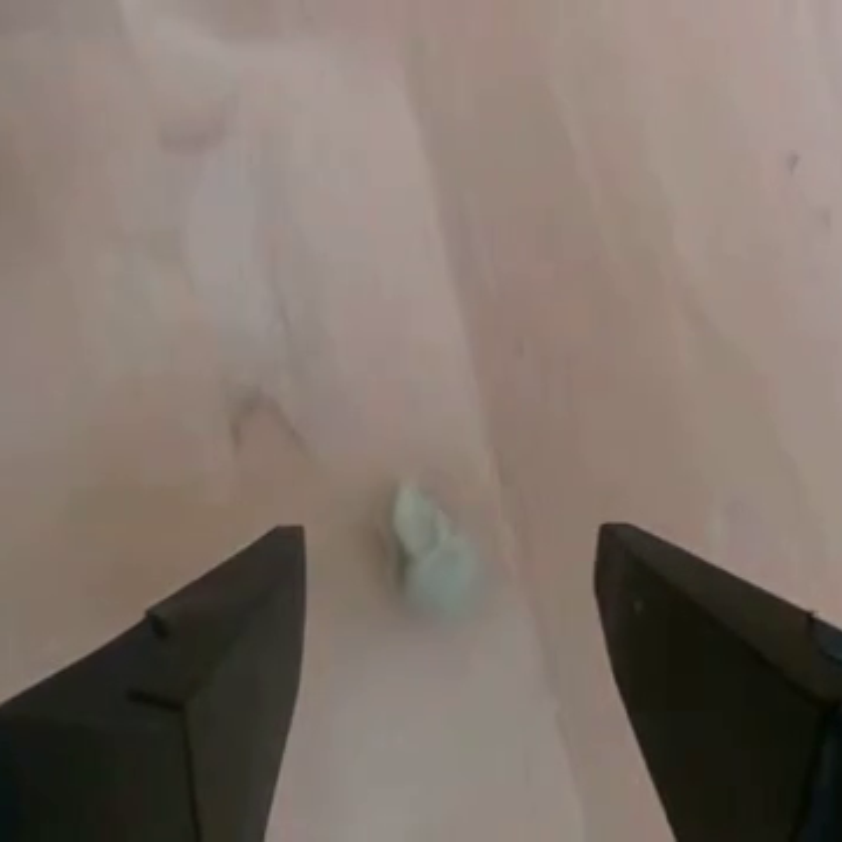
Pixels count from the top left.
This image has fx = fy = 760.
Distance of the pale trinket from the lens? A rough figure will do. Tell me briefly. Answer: Somewhere near 15 centimetres.
